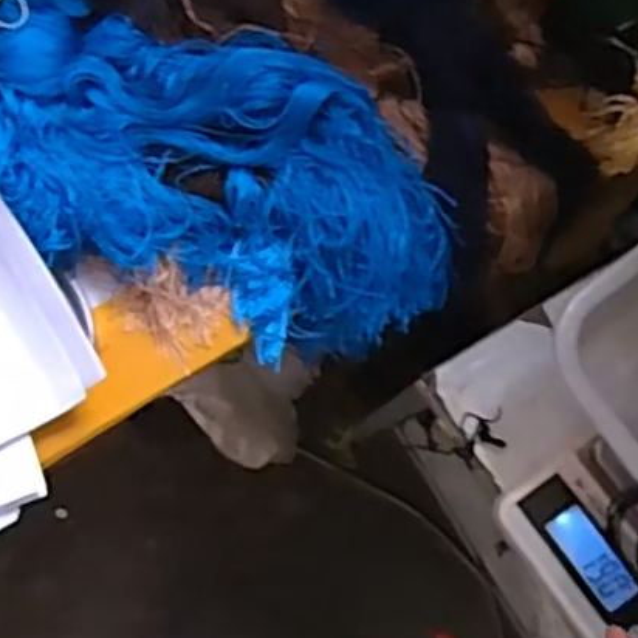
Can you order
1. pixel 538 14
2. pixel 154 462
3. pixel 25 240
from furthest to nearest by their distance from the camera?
pixel 154 462, pixel 538 14, pixel 25 240

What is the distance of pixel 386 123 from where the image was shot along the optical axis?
1.780 ft

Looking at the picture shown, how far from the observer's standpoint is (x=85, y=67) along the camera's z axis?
53.7 centimetres

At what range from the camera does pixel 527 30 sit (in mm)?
585

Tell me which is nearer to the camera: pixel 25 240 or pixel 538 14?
pixel 25 240

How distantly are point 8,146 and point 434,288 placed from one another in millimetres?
260

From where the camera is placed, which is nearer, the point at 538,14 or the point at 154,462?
the point at 538,14

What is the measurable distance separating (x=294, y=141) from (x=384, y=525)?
2.448 ft

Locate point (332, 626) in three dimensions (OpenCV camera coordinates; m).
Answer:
(0.015, 0.382, 1.170)

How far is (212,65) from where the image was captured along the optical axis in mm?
527

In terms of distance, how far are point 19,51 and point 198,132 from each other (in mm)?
121

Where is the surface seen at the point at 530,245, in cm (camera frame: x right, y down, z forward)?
(13.3, -4.7, 59.8)

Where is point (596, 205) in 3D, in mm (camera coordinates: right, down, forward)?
(229, -95, 786)

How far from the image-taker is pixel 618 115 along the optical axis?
57.0 centimetres

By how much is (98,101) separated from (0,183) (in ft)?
0.270

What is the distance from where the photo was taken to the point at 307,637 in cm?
116.6

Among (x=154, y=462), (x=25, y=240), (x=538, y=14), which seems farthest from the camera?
(x=154, y=462)

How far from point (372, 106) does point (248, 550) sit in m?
0.759

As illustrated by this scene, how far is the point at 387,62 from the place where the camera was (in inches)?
20.92

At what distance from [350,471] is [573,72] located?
2.252ft

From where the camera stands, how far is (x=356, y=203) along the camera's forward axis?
1.737ft

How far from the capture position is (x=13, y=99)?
0.531 m
